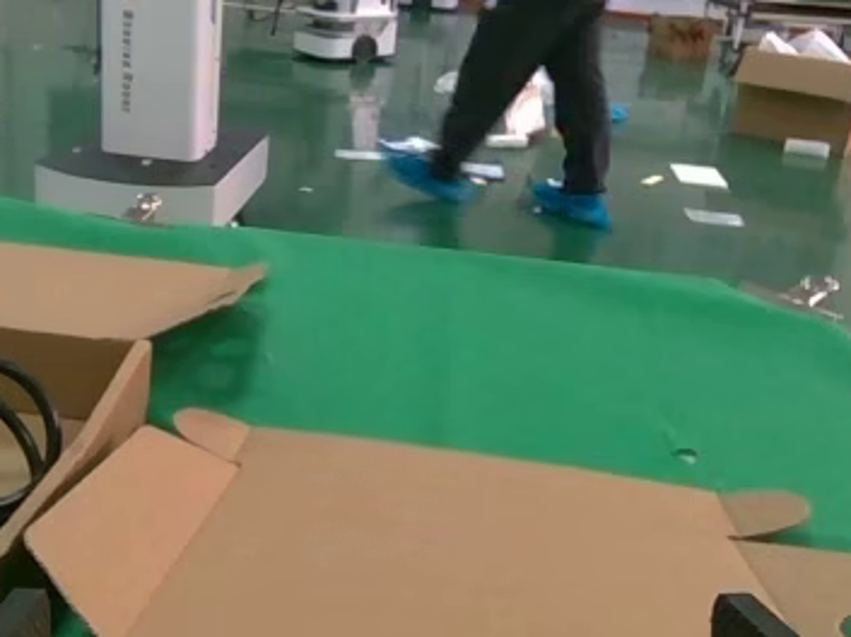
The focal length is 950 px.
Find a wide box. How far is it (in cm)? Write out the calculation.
Pixel: (794, 97)
Endpoints: (837, 156), (845, 64)
Size in pixels = sqrt((845 - 837)^2 + (156 - 64)^2) = 92 px
Real size: about 41.0 cm
Distance = focal length * real size / size in pixels = 950 * 41.0 / 92 = 423.4 cm
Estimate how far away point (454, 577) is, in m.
0.374
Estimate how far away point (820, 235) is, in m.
3.273
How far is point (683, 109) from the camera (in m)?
4.991
